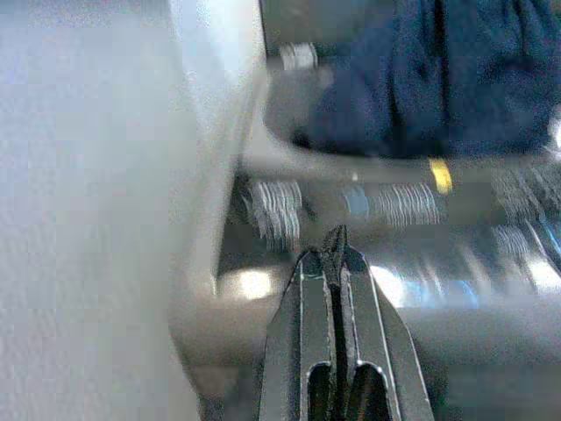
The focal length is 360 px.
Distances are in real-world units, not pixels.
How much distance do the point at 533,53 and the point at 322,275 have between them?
280mm

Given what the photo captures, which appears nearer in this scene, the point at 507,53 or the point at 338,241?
the point at 338,241

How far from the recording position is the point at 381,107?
0.313m

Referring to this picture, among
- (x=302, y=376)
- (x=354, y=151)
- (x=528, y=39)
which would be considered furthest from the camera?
(x=354, y=151)

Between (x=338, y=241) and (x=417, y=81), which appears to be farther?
(x=417, y=81)

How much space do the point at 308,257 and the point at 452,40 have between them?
10.59 inches

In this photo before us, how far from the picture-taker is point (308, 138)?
0.378 meters

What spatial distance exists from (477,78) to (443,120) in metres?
0.038

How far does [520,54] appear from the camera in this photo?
0.263 m

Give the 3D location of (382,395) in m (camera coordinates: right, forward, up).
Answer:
(0.017, 0.062, -0.032)

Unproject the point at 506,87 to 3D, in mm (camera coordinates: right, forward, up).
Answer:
(168, 268, 93)

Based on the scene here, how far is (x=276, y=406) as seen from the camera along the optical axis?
62mm

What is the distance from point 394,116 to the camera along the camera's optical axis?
307 millimetres

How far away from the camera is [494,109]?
0.888 feet

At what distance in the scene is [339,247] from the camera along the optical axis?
3.85 inches

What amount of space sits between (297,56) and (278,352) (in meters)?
0.447

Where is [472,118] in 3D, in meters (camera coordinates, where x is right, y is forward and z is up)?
(0.148, 0.277, 0.071)

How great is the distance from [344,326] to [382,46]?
0.311 meters

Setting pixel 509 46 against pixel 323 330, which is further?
pixel 509 46

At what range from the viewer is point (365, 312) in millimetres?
75

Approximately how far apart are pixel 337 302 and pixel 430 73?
26.9 cm

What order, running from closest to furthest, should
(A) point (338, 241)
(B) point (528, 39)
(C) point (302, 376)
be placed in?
(C) point (302, 376) → (A) point (338, 241) → (B) point (528, 39)

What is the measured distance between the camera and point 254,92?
0.372m
